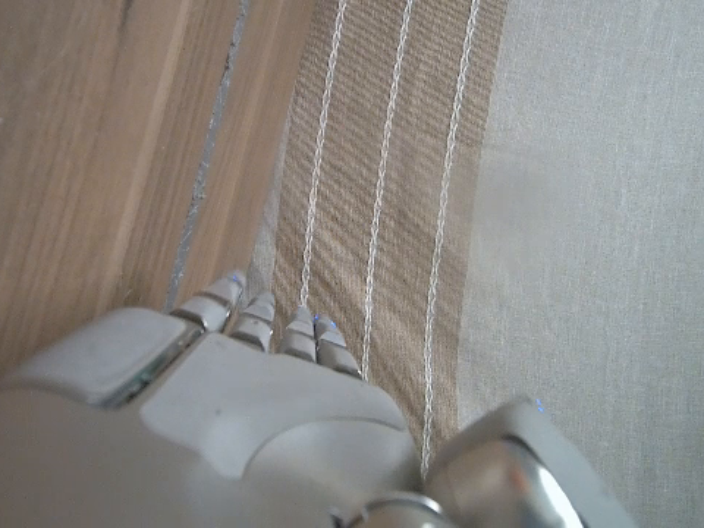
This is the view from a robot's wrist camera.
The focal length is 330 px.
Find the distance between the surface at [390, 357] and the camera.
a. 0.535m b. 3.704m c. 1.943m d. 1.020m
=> a
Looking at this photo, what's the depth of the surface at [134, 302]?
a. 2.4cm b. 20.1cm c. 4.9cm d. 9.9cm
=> b
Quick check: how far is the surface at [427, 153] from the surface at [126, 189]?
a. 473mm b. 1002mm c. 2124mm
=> a
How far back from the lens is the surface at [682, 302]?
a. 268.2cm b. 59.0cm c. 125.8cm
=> b
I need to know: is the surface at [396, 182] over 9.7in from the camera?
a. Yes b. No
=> a
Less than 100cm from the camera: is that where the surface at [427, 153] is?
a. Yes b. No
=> a
